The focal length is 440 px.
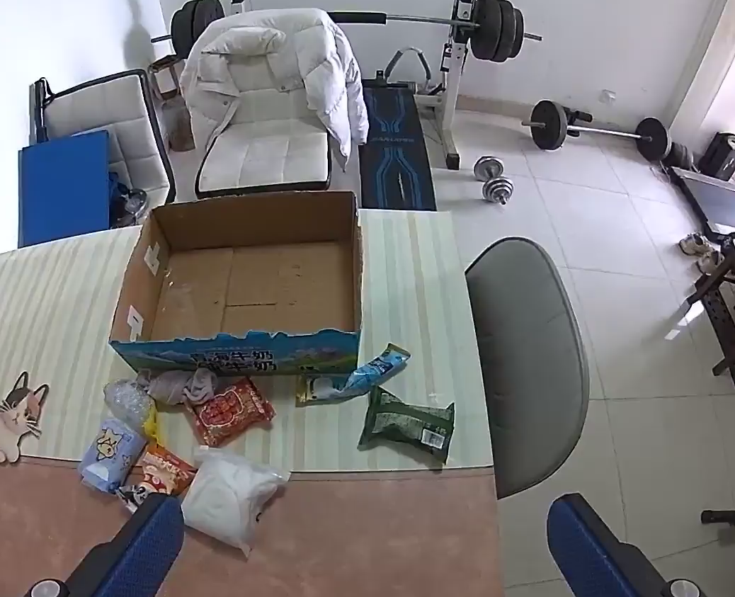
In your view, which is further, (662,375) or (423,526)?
(662,375)

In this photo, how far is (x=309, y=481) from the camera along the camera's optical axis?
1.757ft

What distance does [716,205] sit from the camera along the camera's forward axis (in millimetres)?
2050

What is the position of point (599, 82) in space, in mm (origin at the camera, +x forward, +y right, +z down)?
(2111, 1344, -1338)

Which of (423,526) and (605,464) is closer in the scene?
(423,526)

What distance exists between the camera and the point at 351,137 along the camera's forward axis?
165.9cm

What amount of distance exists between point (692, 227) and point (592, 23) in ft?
4.148

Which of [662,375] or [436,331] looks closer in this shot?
[436,331]

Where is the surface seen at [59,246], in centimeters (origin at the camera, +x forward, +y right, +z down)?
(77.4, -65.7, -13.9)

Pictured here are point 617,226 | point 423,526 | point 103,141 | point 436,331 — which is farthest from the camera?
point 617,226

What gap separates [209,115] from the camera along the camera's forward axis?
1.467m

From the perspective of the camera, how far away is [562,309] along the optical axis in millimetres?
545

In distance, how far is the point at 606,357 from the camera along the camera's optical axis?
1.489 metres

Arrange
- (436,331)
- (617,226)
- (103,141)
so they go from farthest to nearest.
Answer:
(617,226)
(103,141)
(436,331)

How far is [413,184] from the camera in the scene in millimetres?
1775

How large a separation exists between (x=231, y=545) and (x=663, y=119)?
122.83 inches

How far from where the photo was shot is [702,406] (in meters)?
1.387

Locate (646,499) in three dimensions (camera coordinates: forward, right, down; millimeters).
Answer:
(1175, 977, 652)

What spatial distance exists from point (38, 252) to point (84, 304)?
0.816 ft

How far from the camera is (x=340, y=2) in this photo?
1813 mm

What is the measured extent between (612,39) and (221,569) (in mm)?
2767

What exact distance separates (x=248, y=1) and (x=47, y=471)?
1.980m

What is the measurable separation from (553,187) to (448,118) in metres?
0.640
